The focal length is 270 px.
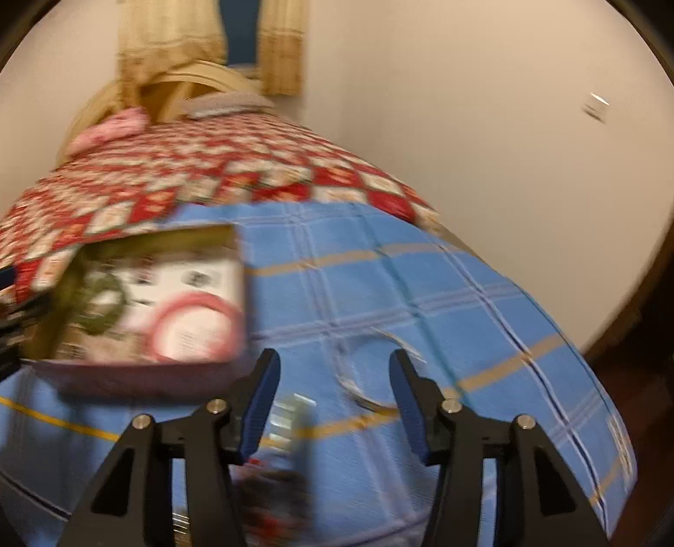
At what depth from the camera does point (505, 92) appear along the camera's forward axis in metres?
0.801

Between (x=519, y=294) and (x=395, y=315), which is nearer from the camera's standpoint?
(x=395, y=315)

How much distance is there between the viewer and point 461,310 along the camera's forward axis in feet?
0.738

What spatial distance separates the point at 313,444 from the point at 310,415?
20 millimetres

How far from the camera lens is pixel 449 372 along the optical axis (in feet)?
0.589

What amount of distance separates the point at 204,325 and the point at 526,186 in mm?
1233

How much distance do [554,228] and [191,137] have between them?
153.9 cm

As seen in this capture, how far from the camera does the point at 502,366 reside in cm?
17.9

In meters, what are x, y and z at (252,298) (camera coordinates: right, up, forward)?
(-0.075, -0.022, 0.228)

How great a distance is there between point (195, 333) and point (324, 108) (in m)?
2.433

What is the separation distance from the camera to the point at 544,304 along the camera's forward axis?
0.911 metres

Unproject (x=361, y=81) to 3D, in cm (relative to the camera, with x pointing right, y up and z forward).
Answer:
(20.9, 156.5, 173.3)

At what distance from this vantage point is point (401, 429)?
0.148 meters

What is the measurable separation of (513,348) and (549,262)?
3.328 ft

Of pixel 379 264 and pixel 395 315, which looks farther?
pixel 379 264

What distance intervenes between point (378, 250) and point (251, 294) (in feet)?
0.458

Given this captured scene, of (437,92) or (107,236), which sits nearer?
(107,236)

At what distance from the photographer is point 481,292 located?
0.243 metres

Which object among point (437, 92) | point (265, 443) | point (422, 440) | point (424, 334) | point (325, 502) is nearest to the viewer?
point (422, 440)

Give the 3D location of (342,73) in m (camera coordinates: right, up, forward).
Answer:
(0.059, 1.797, 1.886)

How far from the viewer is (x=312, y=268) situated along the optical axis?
259 mm

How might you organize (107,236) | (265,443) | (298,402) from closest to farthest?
(265,443), (298,402), (107,236)

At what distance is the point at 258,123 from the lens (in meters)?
1.066
